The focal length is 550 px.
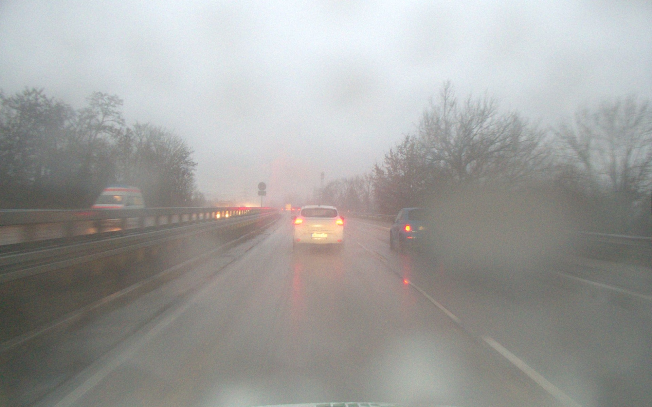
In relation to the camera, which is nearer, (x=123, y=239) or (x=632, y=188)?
(x=123, y=239)

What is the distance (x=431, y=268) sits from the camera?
1788cm

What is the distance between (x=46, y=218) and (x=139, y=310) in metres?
1.86

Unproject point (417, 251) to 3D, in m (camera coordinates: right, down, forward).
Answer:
(2.81, 1.61, 17.89)

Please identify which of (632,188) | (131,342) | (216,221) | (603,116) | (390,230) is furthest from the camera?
(632,188)

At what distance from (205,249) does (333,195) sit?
4282 millimetres

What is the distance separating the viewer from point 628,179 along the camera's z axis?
2749 centimetres

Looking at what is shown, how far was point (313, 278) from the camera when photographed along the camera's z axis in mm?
16981

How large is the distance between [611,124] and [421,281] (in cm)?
1581

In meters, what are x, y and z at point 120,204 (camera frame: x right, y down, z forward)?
(-12.96, 0.26, 33.60)

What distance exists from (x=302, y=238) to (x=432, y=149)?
5066 millimetres

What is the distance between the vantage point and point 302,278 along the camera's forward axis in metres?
16.9

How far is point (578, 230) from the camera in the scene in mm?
31325

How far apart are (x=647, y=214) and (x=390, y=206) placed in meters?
15.8

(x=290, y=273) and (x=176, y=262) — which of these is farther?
(x=290, y=273)

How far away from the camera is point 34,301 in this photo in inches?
303

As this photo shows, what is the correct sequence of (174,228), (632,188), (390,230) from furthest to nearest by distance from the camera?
(632,188)
(390,230)
(174,228)

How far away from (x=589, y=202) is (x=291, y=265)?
58.6 feet

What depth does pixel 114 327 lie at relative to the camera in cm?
682

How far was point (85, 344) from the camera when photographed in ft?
19.8

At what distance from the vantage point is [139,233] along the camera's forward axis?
43.1 feet

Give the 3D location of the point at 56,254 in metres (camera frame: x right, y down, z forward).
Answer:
(-3.93, 0.73, 7.83)

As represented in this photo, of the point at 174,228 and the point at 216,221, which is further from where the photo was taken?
the point at 216,221
